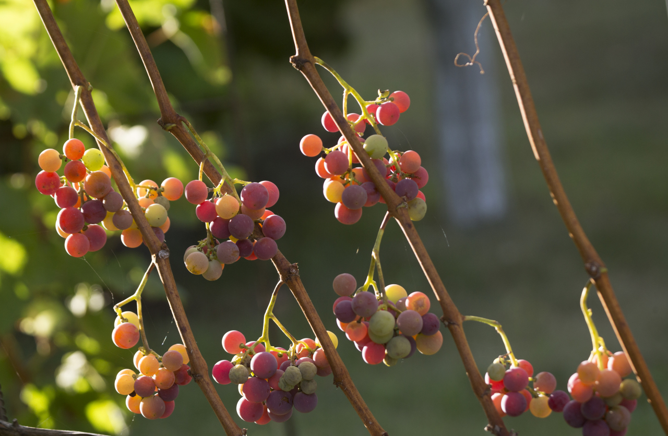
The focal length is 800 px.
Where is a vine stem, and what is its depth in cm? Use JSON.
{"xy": [498, 331], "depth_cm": 42.9}
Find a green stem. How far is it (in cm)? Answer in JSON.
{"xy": [591, 326], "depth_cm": 40.1}
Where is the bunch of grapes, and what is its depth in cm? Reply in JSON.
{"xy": [97, 199], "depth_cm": 45.5}
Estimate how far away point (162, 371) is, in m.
0.448
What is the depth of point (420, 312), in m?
0.444
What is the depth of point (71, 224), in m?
0.445
